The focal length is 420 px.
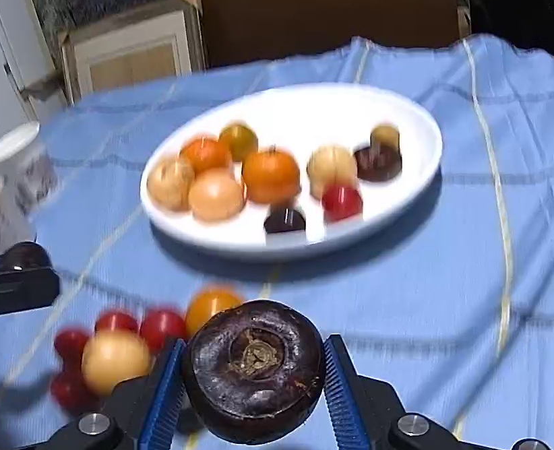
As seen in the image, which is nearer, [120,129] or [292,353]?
[292,353]

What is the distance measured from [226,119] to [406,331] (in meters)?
0.298

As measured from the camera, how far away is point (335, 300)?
0.833ft

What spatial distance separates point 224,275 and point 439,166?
206 millimetres

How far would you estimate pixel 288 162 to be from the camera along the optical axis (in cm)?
31.7

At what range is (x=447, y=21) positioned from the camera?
1.083 m

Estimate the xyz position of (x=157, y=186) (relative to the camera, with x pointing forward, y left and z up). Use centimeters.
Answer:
(32.2, 9.5, 3.1)

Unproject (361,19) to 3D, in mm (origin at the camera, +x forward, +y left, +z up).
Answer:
(1160, -268, 640)

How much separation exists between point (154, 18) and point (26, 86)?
0.595 m

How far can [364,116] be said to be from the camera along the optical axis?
402 millimetres

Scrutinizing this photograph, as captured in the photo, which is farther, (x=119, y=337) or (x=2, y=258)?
(x=119, y=337)

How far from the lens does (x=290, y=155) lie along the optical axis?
12.64 inches

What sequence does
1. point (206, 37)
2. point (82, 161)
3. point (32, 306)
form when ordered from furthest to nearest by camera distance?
point (206, 37)
point (82, 161)
point (32, 306)

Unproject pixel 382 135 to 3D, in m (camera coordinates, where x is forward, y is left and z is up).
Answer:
(0.345, -0.091, 0.078)

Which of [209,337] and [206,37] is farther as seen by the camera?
[206,37]

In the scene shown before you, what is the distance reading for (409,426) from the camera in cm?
7.3

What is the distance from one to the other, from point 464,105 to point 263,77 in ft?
0.972

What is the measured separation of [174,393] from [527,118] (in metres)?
0.433

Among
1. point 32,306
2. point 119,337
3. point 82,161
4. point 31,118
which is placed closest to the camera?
point 32,306

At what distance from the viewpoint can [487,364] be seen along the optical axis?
0.590ft

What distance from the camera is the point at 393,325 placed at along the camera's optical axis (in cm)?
23.0

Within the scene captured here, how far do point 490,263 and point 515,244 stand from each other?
25 millimetres

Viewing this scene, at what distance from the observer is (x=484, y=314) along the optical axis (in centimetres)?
21.5
